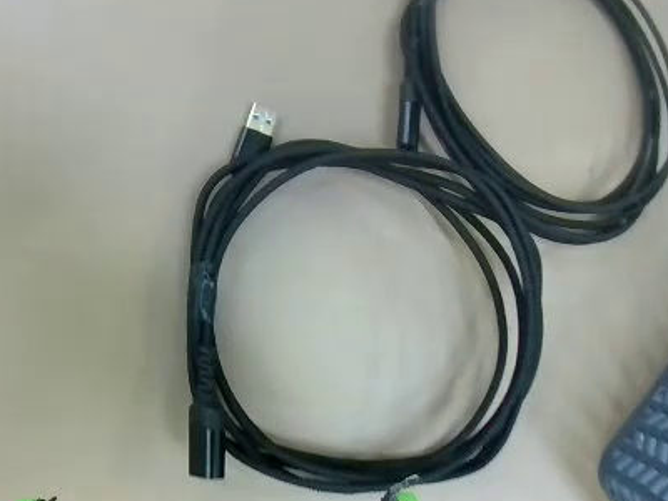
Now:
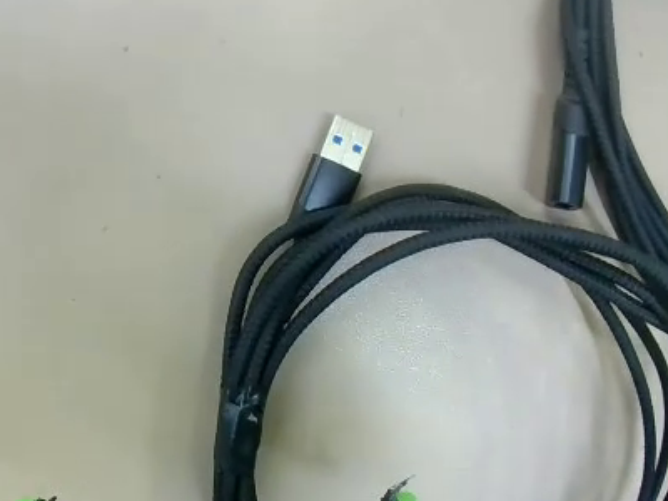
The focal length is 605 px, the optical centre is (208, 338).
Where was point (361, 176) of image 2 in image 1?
[272, 137]
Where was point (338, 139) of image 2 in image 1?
[256, 117]
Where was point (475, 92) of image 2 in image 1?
[344, 84]
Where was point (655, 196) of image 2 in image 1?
[481, 139]
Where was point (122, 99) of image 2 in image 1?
[127, 97]
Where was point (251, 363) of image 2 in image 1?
[208, 245]
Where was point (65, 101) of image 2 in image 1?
[93, 99]
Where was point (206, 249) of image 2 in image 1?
[178, 185]
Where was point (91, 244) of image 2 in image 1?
[108, 184]
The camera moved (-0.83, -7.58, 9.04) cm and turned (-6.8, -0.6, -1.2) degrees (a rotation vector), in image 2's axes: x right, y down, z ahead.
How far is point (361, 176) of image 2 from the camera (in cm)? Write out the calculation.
Match in image 1: (272, 137)
Lens distortion: too large to triangulate
Depth by eye ≈ 16.0 cm
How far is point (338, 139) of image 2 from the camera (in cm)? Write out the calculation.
Match in image 1: (256, 117)
Lens distortion: too large to triangulate
Depth by eye ≈ 15.4 cm
